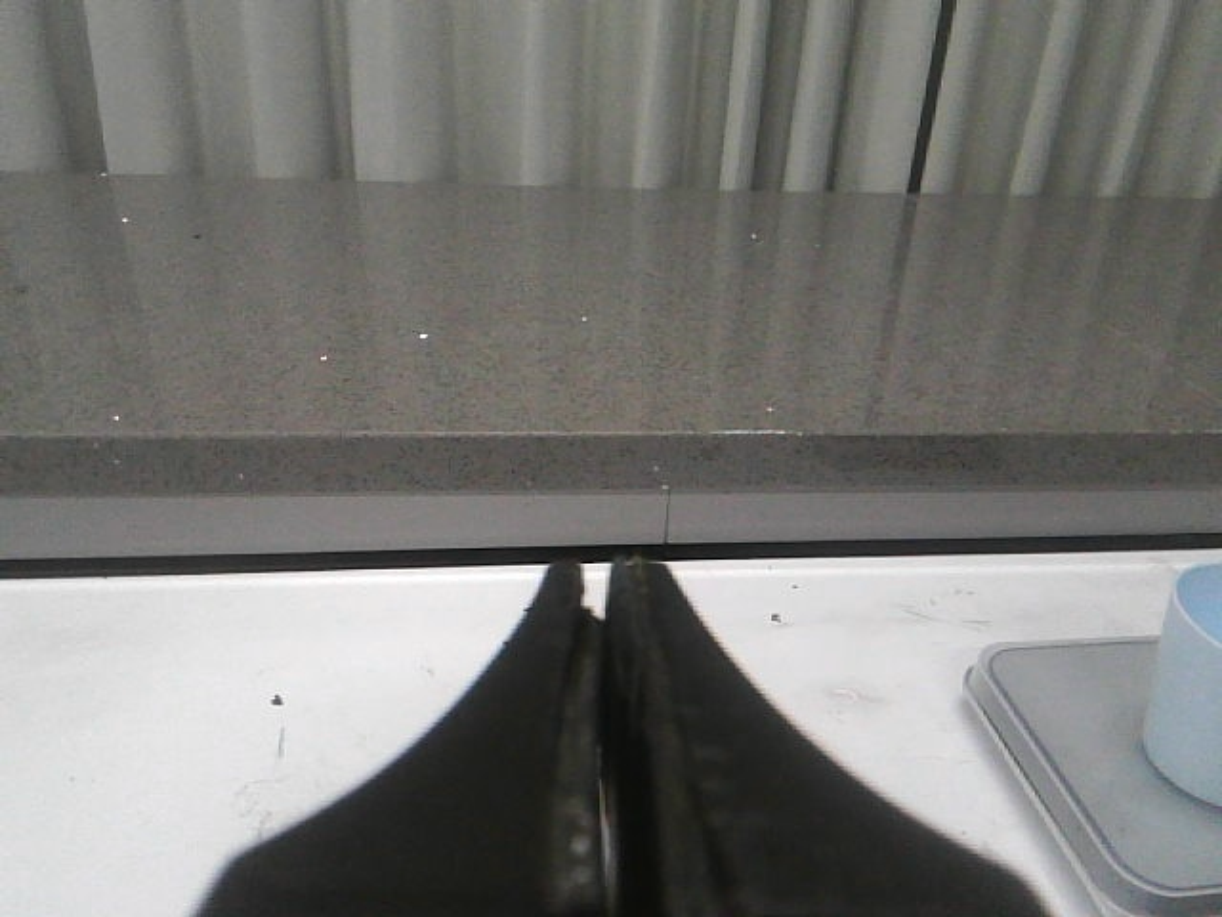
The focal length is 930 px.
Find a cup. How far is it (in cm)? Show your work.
Location: (1188, 688)
Endpoints: (1182, 572), (1182, 789)
Span in the image = 789 − 572 = 217 px
Real span ≈ 9.2 cm
Depth = focal length × real span ÷ span in the image = 930 × 9.2 ÷ 217 = 39.4 cm
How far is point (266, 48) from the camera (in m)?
1.027
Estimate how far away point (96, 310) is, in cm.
69.6
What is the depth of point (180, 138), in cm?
107.4
